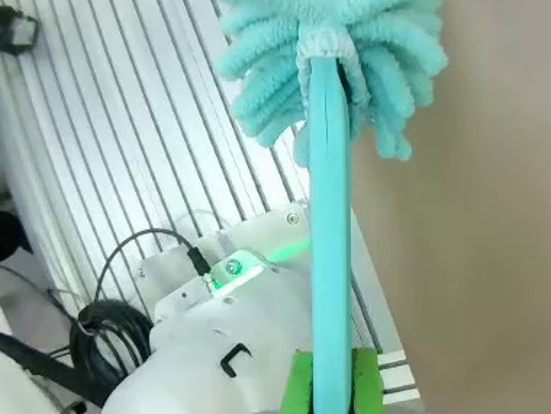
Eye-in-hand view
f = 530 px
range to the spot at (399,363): 0.508 m.
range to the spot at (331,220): 0.120 m.
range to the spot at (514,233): 0.312 m.
